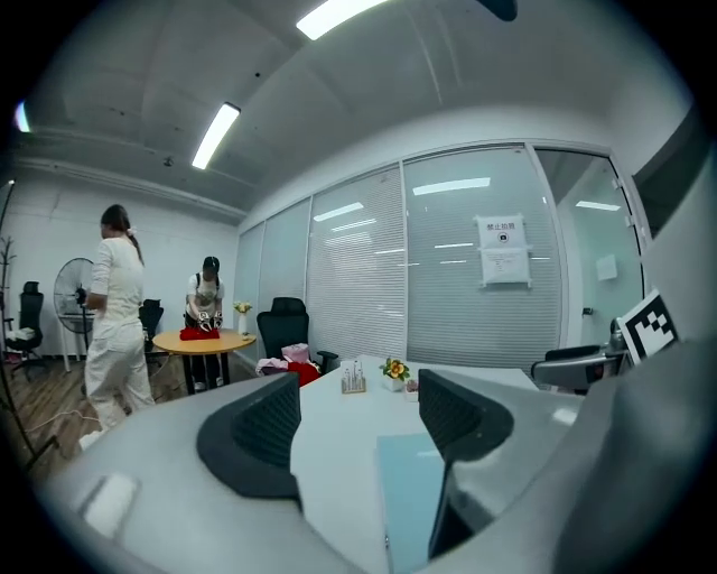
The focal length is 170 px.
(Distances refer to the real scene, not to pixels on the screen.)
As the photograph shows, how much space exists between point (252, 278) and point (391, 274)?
2.250 metres

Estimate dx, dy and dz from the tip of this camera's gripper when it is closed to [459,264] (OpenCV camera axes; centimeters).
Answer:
(65.7, -22.8, 92.2)

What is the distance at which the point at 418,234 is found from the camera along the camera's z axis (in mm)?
1182

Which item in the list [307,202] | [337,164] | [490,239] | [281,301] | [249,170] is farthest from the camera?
[249,170]

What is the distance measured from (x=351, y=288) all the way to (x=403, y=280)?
1.522 feet

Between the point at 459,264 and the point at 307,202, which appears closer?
the point at 459,264

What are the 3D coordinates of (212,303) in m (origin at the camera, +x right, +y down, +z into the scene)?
(-1.555, 0.139, 1.442)

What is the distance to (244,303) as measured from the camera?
60.65 inches

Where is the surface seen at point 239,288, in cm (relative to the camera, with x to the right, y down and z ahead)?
(-219.4, -2.5, 268.4)

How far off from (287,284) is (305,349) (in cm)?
87.6

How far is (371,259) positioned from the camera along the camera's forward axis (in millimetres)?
1367

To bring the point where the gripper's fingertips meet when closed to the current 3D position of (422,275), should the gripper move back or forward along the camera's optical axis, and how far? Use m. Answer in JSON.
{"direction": "forward", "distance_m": 1.049}

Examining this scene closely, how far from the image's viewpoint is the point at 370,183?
142.3cm

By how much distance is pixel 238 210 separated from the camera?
2571 mm

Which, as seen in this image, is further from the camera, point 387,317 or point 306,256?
point 306,256

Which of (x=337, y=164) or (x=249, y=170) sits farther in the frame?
(x=249, y=170)

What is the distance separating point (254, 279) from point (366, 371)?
7.620ft

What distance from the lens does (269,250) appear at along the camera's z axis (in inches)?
86.07

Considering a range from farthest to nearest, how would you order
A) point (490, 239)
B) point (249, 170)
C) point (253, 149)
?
1. point (249, 170)
2. point (253, 149)
3. point (490, 239)

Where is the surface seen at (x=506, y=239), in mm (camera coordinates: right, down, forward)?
(944, -328, 867)

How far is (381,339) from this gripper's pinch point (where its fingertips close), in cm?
123.2

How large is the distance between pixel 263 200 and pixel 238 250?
1141 millimetres

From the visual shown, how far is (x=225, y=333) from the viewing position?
145.4cm

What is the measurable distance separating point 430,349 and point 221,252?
146.73 inches

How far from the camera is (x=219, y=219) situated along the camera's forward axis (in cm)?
265.5

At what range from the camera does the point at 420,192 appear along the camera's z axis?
3.866ft

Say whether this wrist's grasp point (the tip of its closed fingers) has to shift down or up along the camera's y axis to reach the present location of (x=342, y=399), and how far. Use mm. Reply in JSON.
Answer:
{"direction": "down", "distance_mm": 365}
